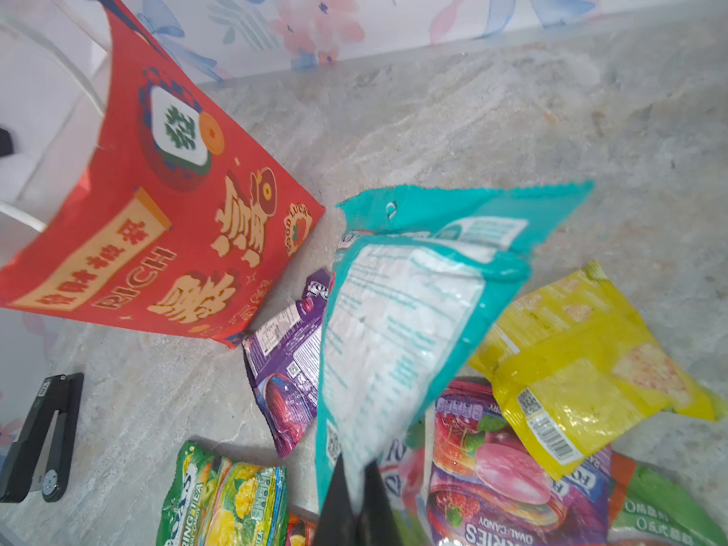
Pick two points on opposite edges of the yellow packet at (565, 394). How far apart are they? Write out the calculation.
Actual size ≈ 11.7 cm
Endpoints: (515, 430), (651, 334)
Size in pixels = √((651 - 515)² + (430 - 334)²) = 166 px
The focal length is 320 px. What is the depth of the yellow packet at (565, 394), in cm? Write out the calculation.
Distance = focal length · actual size / size in pixels = 320 · 11.7 / 166 = 22.6 cm
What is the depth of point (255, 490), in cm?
30.6
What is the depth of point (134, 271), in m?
0.207
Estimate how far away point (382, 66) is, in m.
0.456
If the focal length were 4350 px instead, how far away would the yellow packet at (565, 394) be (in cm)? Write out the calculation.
Distance = focal length · actual size / size in pixels = 4350 · 11.7 / 166 = 306.6 cm
